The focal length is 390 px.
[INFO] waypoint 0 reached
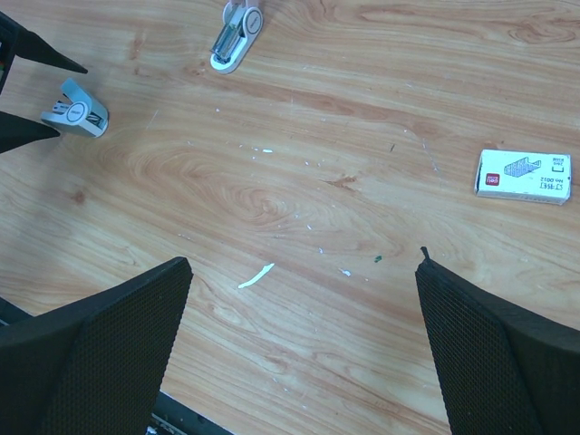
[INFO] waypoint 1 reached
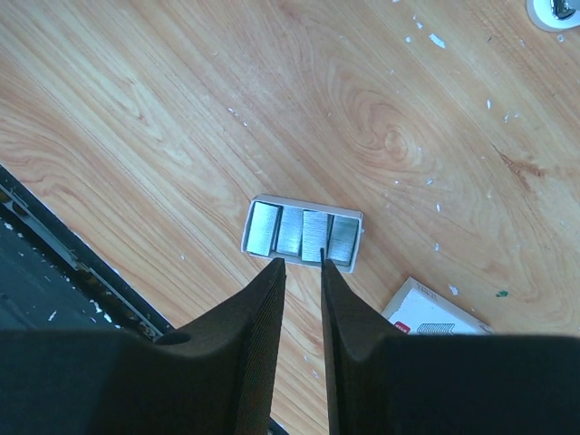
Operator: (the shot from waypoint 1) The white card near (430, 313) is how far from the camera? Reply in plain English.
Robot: Looks like 19.1 cm.
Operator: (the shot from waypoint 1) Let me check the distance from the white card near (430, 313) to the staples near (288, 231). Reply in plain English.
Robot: It comes to 8.3 cm.
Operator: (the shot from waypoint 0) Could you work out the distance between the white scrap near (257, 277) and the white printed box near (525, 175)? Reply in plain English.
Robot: Roughly 20.5 cm.
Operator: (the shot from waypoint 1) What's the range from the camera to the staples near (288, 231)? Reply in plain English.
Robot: Approximately 19.8 cm.
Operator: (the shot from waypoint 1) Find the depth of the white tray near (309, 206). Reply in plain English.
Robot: The camera is 19.8 cm from the white tray near (309, 206).
